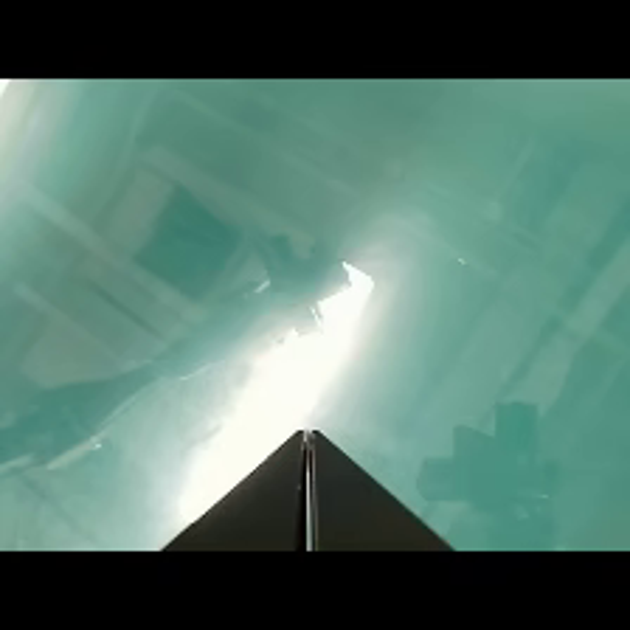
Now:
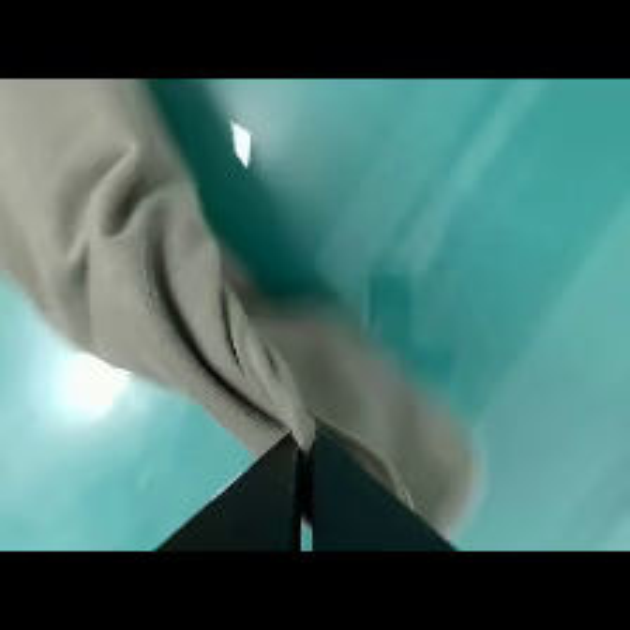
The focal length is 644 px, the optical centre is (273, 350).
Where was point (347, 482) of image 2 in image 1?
on the gripper
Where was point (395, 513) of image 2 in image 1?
on the gripper
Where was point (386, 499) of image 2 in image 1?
on the gripper
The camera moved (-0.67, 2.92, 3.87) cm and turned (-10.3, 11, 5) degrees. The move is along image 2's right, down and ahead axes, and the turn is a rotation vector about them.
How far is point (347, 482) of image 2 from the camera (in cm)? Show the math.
In image 1: it moves with the camera, so can't triangulate
Depth ≈ 13.4 cm
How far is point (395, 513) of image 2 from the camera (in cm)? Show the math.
In image 1: it moves with the camera, so can't triangulate
Depth ≈ 11.9 cm
